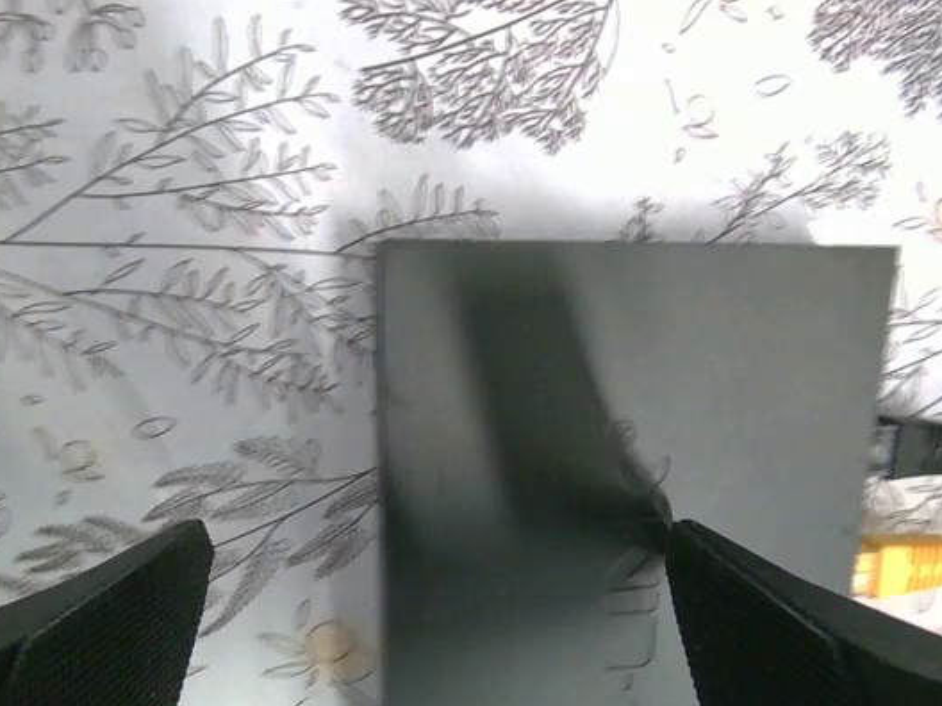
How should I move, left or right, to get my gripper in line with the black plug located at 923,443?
Right
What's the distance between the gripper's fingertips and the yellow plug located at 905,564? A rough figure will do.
Roughly 108 mm
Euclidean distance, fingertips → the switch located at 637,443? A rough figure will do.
Roughly 42 mm
